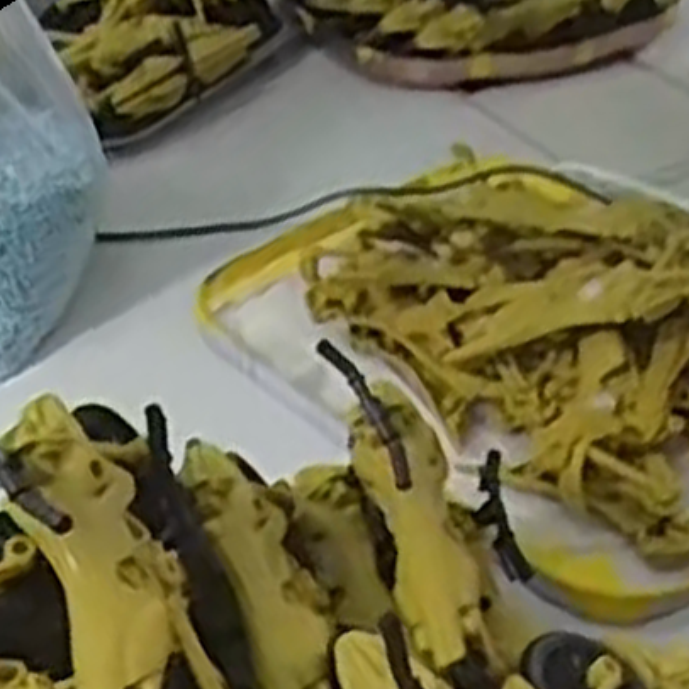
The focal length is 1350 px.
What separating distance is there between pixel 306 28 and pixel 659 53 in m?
0.21

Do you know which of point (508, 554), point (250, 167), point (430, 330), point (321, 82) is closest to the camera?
point (508, 554)

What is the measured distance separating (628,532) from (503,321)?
0.10 m

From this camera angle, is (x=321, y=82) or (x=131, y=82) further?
(x=321, y=82)

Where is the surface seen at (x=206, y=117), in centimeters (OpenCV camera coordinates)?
(-7.7, -12.7, 76.3)

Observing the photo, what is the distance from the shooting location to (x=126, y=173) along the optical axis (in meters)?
0.71

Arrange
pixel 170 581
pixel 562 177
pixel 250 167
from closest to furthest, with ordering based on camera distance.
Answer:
pixel 170 581
pixel 562 177
pixel 250 167

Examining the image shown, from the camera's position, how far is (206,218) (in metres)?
0.66

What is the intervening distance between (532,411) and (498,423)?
18 millimetres

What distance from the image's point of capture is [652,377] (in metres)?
0.51

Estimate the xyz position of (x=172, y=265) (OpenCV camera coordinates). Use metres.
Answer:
(-0.079, -0.036, 0.622)

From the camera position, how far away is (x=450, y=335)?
545 millimetres

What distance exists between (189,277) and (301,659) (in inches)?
12.01

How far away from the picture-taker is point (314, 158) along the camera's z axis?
2.326 feet

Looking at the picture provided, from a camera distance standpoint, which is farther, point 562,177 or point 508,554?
point 562,177

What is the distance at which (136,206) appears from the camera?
67.6 cm

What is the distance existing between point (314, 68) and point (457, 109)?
0.11 meters

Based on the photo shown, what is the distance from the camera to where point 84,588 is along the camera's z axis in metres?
0.30

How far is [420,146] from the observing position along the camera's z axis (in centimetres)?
70.2

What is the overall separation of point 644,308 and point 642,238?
0.07 m

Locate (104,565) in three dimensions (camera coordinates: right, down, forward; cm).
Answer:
(-5.5, 5.1, 30.9)

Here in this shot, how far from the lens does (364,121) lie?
745mm

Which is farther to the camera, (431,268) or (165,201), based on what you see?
(165,201)
